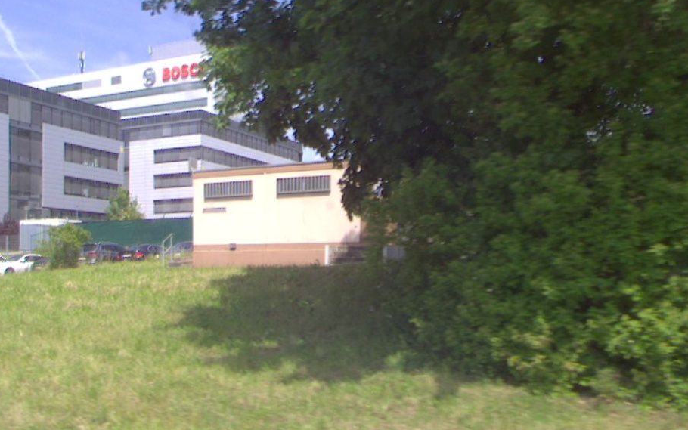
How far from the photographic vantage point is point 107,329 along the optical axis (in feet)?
33.7

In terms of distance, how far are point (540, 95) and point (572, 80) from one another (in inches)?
11.8

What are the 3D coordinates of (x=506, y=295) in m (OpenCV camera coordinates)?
(1.49, 0.72, 7.03)

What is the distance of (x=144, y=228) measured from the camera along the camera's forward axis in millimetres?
56630

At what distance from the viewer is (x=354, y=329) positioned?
9.98 meters

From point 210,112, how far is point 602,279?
689 cm

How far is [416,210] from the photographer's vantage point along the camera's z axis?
814 cm

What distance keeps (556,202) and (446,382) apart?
1.82 metres

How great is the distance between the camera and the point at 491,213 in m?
7.26

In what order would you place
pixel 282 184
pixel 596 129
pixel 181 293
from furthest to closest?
pixel 282 184, pixel 181 293, pixel 596 129

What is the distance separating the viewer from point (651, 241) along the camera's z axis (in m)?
6.32

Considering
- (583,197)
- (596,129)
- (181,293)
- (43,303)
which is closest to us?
(583,197)

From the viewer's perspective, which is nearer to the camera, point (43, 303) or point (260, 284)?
point (43, 303)

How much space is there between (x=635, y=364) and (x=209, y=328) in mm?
5870

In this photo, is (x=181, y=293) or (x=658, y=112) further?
(x=181, y=293)

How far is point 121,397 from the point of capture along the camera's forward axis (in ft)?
21.1

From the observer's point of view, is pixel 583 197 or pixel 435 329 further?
pixel 435 329

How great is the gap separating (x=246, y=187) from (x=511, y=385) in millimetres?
19675

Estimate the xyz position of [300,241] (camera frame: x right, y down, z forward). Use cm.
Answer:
(-148, 86, 2480)

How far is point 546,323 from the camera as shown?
6.64 meters

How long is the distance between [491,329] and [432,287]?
193 centimetres

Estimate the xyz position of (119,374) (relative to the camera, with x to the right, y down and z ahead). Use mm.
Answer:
(-2293, 1560, 7285)

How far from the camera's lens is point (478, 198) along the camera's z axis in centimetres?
776
